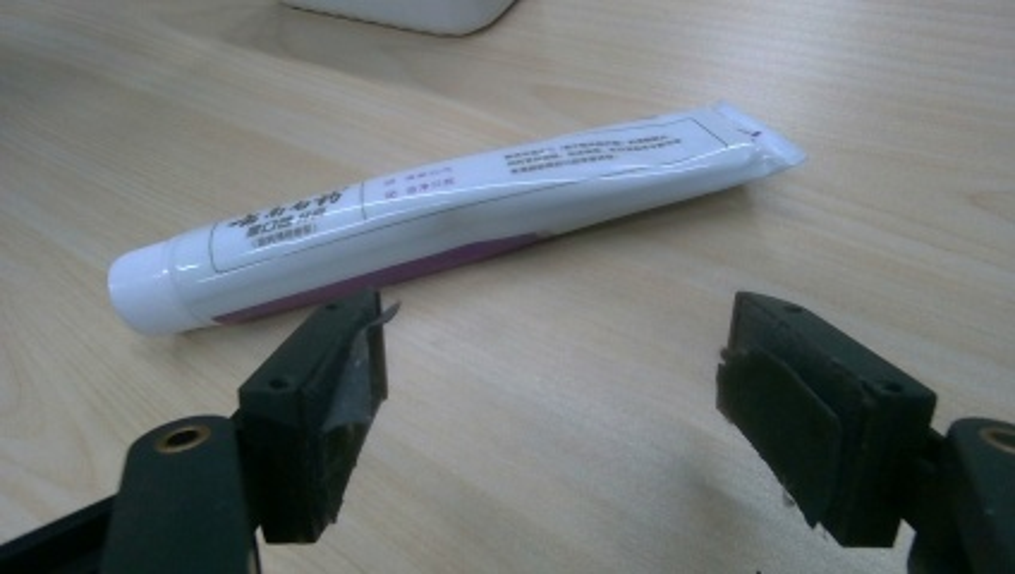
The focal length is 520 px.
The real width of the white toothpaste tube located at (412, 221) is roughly 3 centimetres.
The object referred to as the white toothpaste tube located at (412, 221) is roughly 20 centimetres long.
